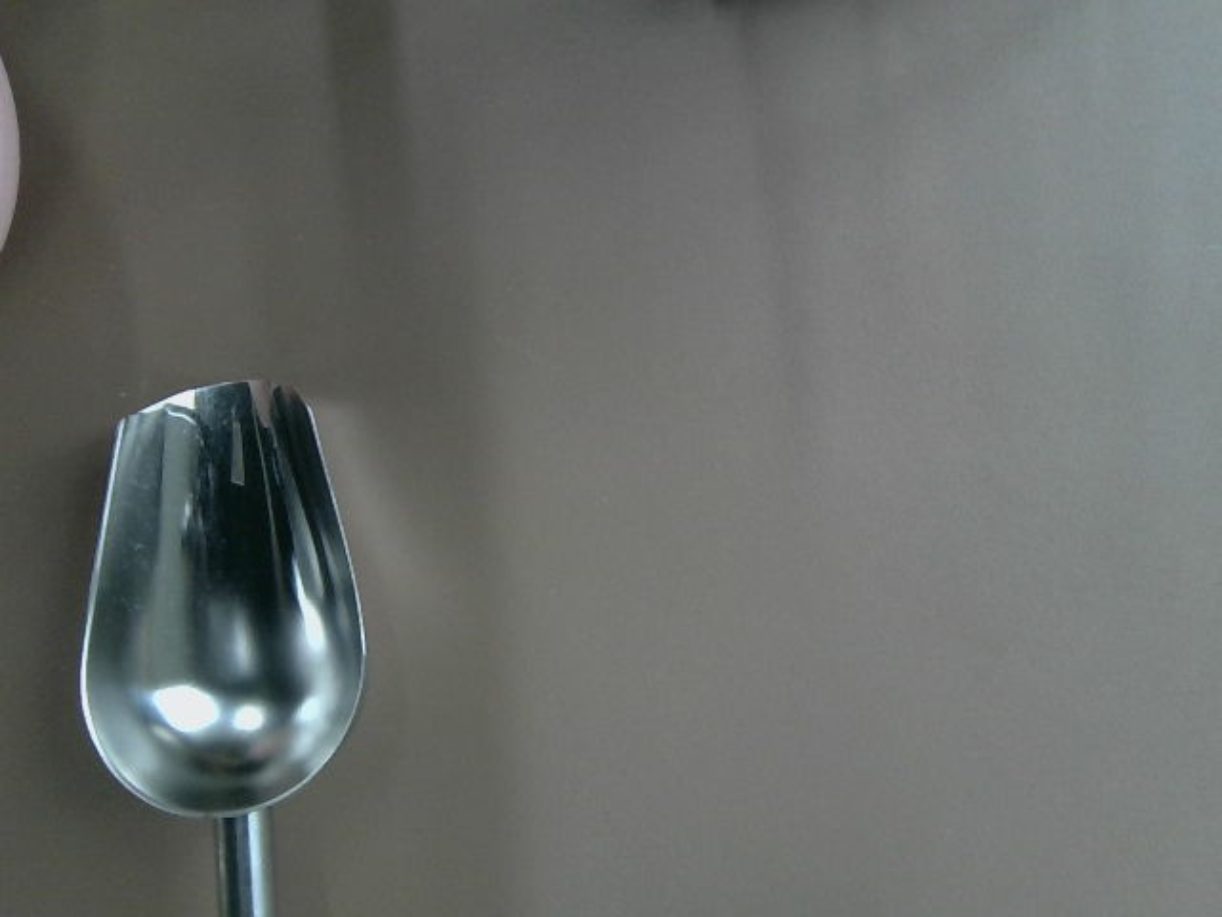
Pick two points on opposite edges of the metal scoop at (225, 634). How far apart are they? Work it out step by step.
Actual size ≈ 14.6 cm
Endpoints: (206, 813), (254, 382)
Apparent size = √((254 − 206)² + (813 − 382)²) = 434 px
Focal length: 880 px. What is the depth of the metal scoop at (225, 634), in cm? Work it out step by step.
Depth = focal length × actual size ÷ apparent size = 880 × 14.6 ÷ 434 = 29.6 cm
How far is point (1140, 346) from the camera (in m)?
0.320
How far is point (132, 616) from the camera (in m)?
0.298
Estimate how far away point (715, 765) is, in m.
0.332
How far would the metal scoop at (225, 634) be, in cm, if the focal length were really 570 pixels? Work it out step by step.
Depth = focal length × actual size ÷ apparent size = 570 × 14.6 ÷ 434 = 19.2 cm
